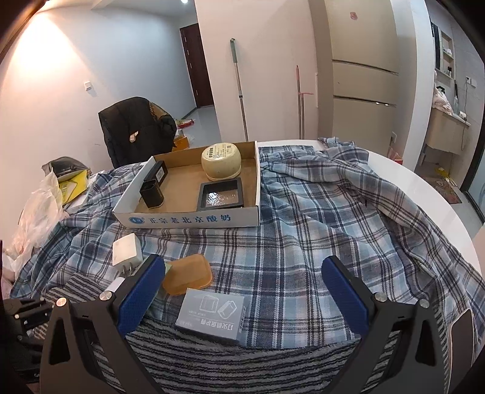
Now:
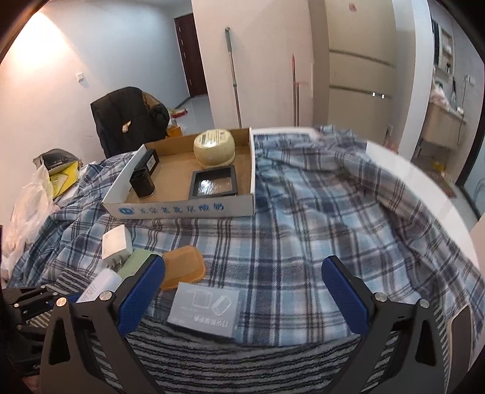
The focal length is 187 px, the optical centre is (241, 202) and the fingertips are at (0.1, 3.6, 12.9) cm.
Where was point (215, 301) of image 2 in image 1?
[221, 306]
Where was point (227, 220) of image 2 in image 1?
[233, 230]
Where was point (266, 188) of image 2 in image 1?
[271, 200]
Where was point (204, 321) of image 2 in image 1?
[210, 324]
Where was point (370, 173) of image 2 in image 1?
[371, 184]
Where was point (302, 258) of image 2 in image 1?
[304, 266]
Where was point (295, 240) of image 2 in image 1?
[298, 250]
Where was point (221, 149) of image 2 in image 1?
[227, 162]
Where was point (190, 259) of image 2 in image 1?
[198, 266]
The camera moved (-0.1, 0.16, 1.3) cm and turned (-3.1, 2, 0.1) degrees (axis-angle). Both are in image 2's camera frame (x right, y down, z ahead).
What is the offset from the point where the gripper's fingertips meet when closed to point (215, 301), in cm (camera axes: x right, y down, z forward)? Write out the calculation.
In image 1: (221, 306)
Lens distortion: too large to triangulate
Depth ~ 15.3 cm
Right of the camera ~ -2.4 cm
Down from the camera ~ 9.1 cm
From the fingertips = (right, down, depth) - fingertips = (-2.4, 9.1, 15.3) - (0.1, 3.6, 12.9) = (-2.5, 5.5, 2.4) cm
If I closed now, would that point be between the fingertips? no
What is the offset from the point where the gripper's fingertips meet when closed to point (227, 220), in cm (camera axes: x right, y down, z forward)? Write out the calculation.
In image 1: (233, 230)
Lens distortion: small
Without the rotation = (233, 230) rotated by (3.1, -2, -0.1) degrees = (227, 220)
Shift in x = 227 - 227 = 0 px, too small to triangulate
Depth ~ 23.5 cm
Right of the camera = (x - centre x) * depth / focal length = (227 - 241) * 23.5 / 187 = -1.8 cm
Down from the camera = (y - centre y) * depth / focal length = (220 - 202) * 23.5 / 187 = 2.3 cm
From the fingertips = (right, down, depth) - fingertips = (-1.8, 2.3, 23.5) - (0.1, 3.6, 12.9) = (-1.9, -1.3, 10.6) cm
If I closed now, would that point be between the fingertips? no
